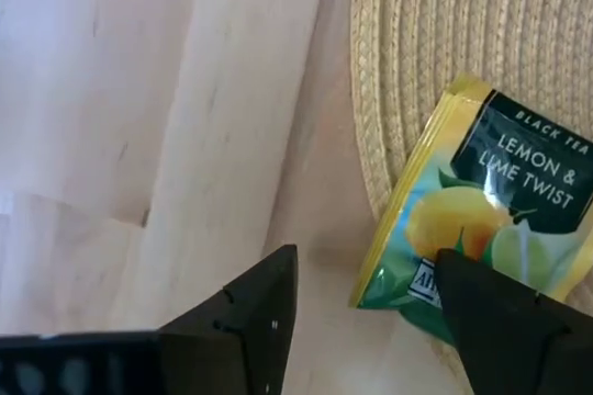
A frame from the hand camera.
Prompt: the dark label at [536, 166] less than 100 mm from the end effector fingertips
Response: yes

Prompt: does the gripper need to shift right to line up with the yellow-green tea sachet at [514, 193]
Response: yes

